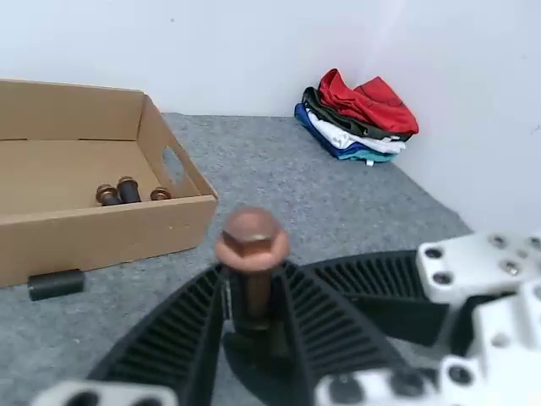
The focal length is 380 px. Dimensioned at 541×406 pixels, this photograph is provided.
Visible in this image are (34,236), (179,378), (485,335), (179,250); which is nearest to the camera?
(179,378)

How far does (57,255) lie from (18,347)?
0.214 ft

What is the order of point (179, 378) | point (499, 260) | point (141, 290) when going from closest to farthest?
point (179, 378), point (499, 260), point (141, 290)

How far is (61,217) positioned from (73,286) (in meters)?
0.06

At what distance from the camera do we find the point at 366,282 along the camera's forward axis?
0.435 ft

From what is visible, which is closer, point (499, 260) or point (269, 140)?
point (499, 260)

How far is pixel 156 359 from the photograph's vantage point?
0.275ft

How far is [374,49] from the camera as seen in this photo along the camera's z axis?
2.479ft

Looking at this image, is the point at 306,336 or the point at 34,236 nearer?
the point at 306,336

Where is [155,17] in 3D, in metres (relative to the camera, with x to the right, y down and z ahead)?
(-0.140, -0.227, 0.469)

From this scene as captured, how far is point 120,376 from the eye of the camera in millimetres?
78

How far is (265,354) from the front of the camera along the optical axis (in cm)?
12.9

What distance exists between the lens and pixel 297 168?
1.899 ft

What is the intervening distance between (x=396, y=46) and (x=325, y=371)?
761 millimetres

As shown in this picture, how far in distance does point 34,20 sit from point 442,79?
0.61 m

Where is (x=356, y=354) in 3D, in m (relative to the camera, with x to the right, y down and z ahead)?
(0.018, 0.032, 0.081)

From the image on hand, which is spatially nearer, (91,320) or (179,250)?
(91,320)

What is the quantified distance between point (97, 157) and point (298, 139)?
345mm

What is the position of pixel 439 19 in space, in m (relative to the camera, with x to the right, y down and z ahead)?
(0.291, -0.312, 0.653)

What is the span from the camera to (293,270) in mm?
116

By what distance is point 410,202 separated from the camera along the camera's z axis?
0.64 metres

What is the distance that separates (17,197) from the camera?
0.34 metres

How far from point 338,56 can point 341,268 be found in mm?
651
